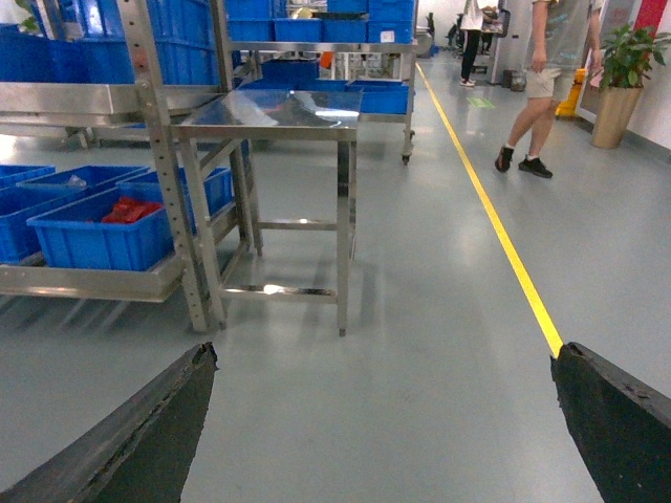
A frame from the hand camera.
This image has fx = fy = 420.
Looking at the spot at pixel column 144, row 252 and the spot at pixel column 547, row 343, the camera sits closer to the spot at pixel column 144, row 252.
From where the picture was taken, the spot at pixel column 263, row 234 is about 7.7 feet away.
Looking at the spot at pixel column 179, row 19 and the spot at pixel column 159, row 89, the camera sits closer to the spot at pixel column 159, row 89.
